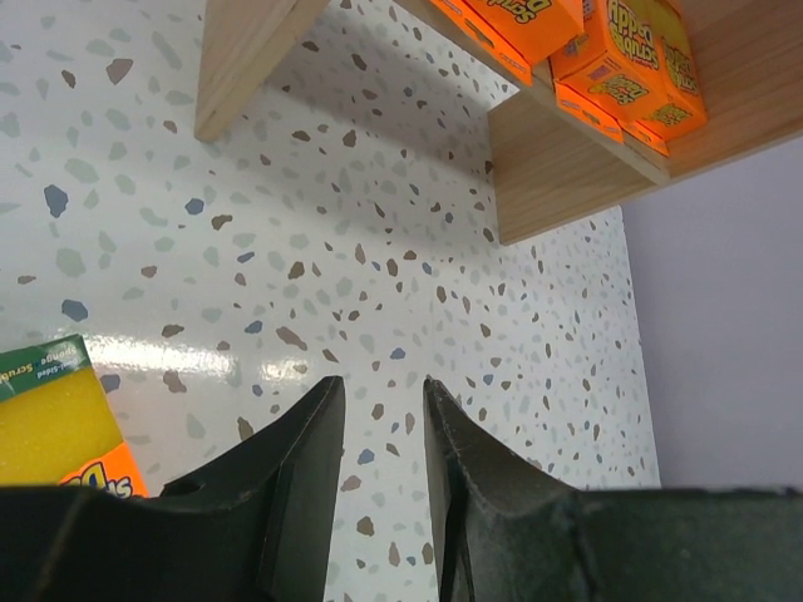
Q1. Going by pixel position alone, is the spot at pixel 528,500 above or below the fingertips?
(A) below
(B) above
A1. A

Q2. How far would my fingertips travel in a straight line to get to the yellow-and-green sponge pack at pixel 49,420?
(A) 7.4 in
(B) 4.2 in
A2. A

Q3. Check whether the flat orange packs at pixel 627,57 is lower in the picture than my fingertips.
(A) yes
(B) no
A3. B

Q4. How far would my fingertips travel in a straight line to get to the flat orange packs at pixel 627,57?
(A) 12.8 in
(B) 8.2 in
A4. A

